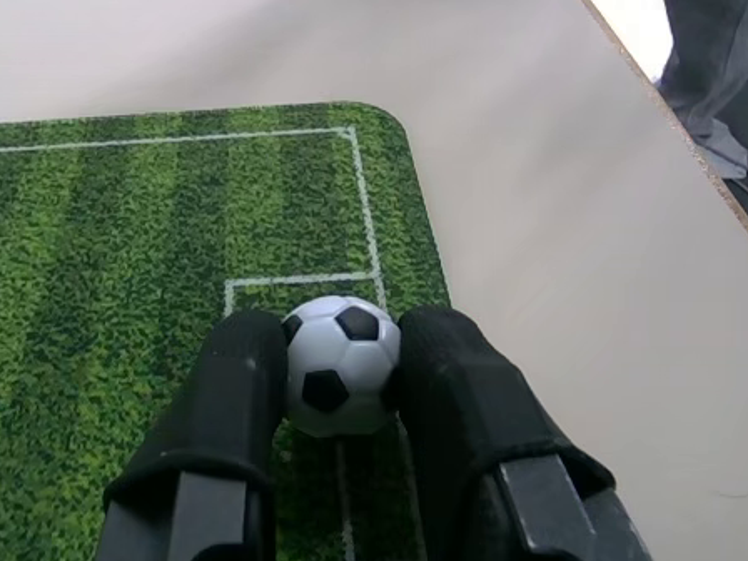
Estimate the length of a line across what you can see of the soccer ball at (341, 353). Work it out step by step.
Actual size ≈ 2.1 cm
Opposite edges: (339, 295), (346, 435)
Size in the image = sqrt((346 - 339)^2 + (435 - 295)^2) = 140 px
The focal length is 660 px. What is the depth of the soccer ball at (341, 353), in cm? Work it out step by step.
Depth = focal length * actual size / size in the image = 660 * 2.1 / 140 = 9.9 cm
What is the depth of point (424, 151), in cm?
16.3
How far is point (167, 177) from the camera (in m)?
0.161
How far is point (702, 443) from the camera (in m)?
0.109
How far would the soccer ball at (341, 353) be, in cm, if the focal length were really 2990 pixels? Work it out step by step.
Depth = focal length * actual size / size in the image = 2990 * 2.1 / 140 = 44.9 cm
